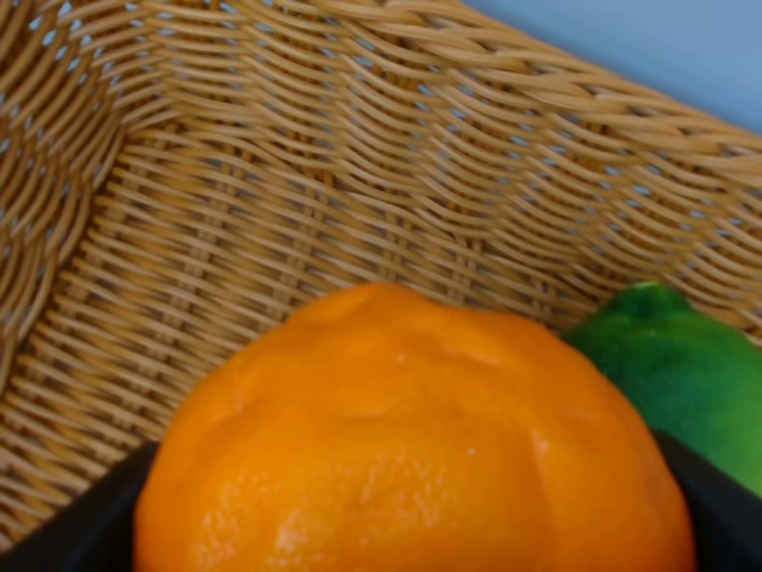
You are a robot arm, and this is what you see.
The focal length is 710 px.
Input: Say whether the green fruit at (684, 374) is less than 20 centimetres from the pincer tips.
Output: Yes.
